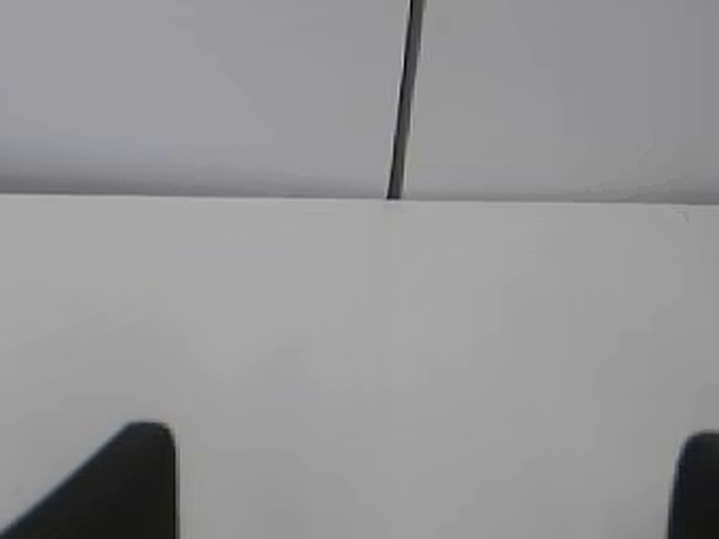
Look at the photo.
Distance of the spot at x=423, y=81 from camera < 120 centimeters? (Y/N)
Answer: Y
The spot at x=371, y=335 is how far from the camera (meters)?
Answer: Close to 0.54 meters.
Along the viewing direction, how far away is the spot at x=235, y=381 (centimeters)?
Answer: That's 50 centimeters.
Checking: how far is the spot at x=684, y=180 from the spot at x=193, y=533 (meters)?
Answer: They're about 0.39 meters apart.
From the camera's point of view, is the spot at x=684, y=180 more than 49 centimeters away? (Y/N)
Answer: Y
